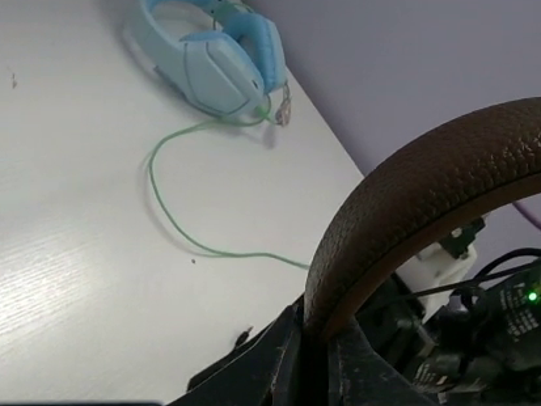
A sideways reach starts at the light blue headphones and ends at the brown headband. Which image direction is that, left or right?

Right

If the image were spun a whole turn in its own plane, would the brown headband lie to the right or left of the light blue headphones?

Right

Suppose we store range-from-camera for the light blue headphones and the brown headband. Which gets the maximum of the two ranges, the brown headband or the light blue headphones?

The light blue headphones

